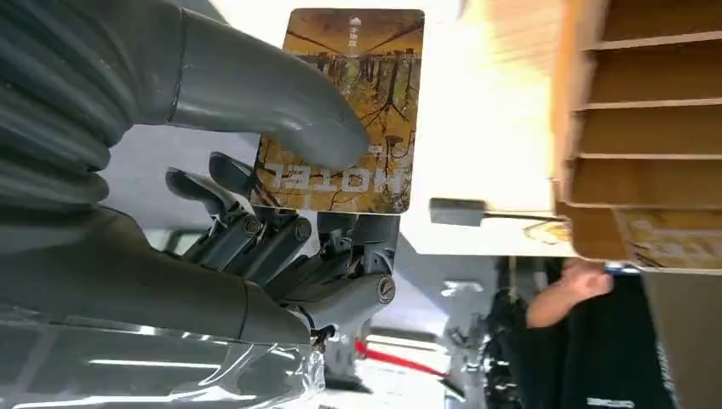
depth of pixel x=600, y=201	20 centimeters
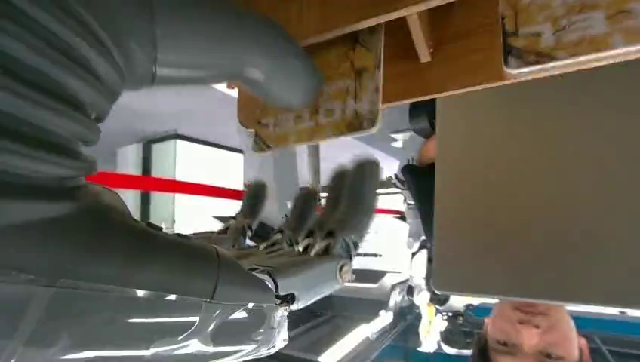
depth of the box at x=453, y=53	12 centimeters
